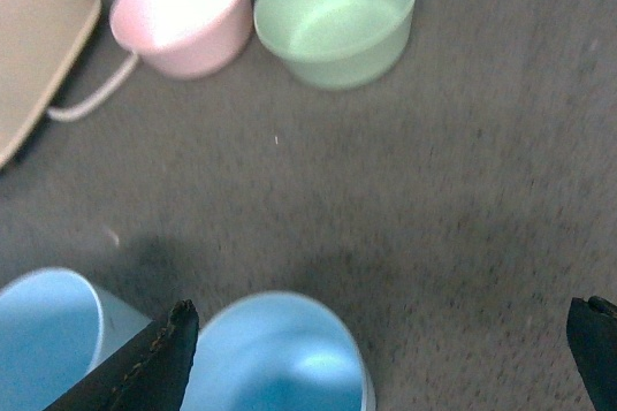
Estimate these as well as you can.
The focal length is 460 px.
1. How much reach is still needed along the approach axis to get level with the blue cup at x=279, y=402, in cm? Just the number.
8.0
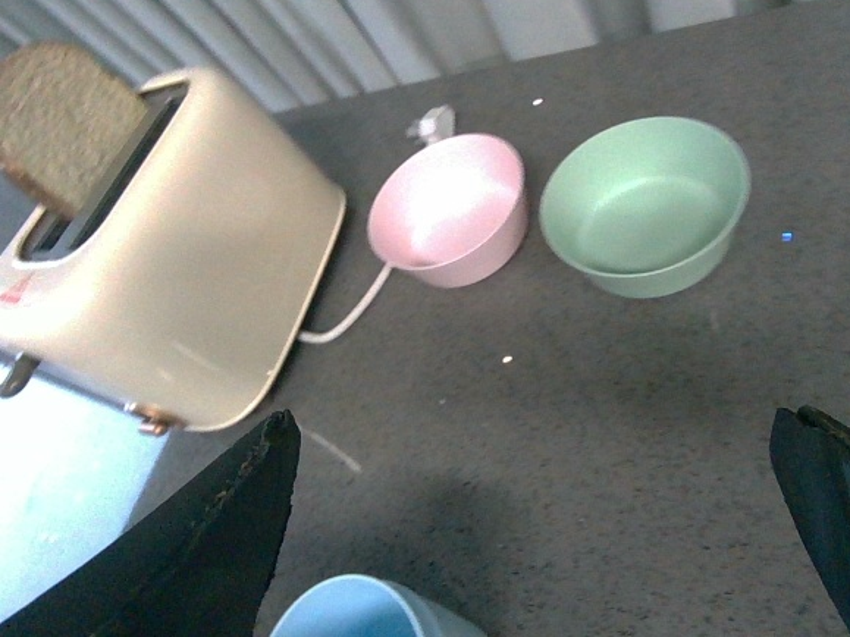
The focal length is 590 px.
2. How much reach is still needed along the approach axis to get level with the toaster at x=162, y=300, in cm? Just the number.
22.5
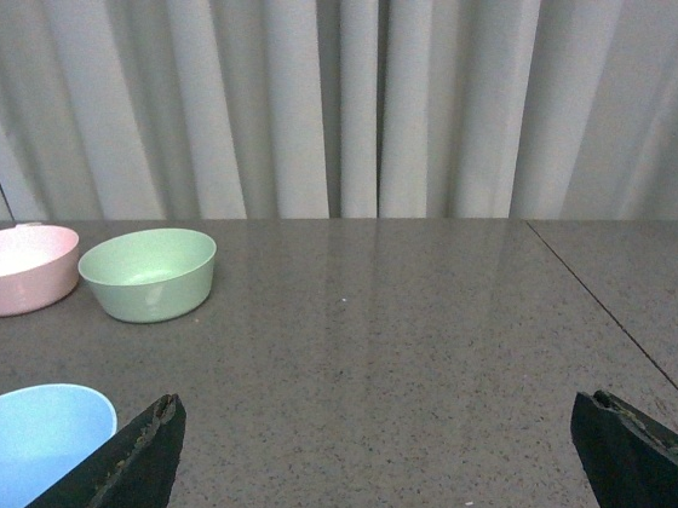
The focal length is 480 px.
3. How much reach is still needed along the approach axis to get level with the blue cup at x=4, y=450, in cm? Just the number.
8.0
